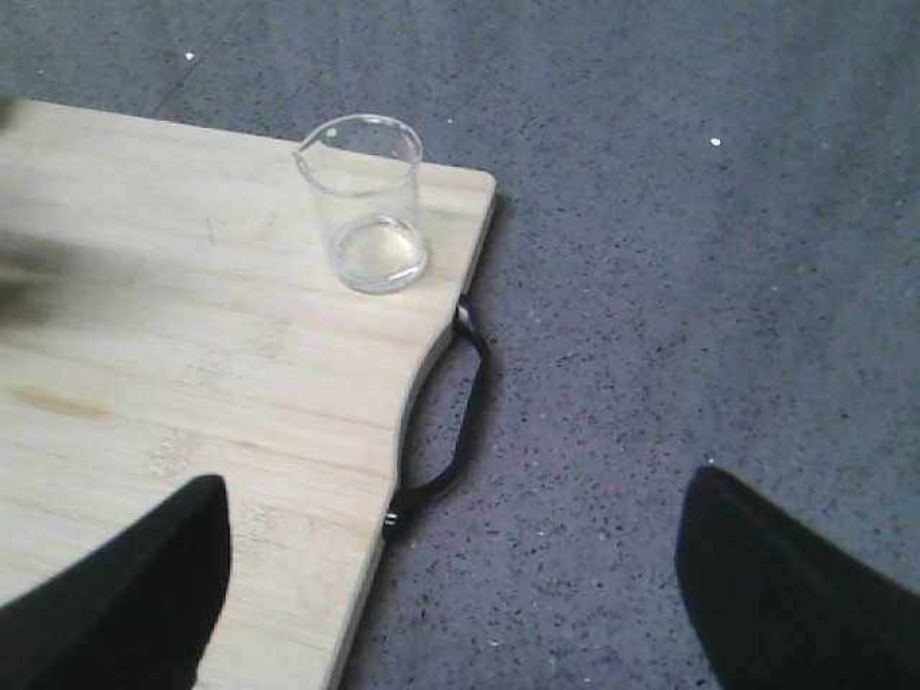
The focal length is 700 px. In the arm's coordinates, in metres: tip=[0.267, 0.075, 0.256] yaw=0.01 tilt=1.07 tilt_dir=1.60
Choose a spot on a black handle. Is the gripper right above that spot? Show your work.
Black handle: at (476, 390)
Spot straight below the gripper: below the picture
Gap right in the picture ≈ -0.001 m
Gap up in the picture ≈ 0.116 m
Picture right, in the arm's axes = (cos(yaw), sin(yaw)) = (cos(0.01), sin(0.01)) = (1.000, 0.010)
Picture up, in the arm's axes = (-sin(yaw), cos(yaw)) = (-0.010, 1.000)
Move = gap right × picture right + gap up × picture up = -0.001 × (1.000, 0.010) + 0.116 × (-0.010, 1.000) = (-0.002, 0.116) m
Goal = tip + move = (0.267, 0.075) + (-0.002, 0.116) = (0.265, 0.191) m
Length of the move = √((-0.002)² + 0.116²) = 0.116 m
Lined up (within 0.02 m)? 0.116 ≥ 0.02, so no
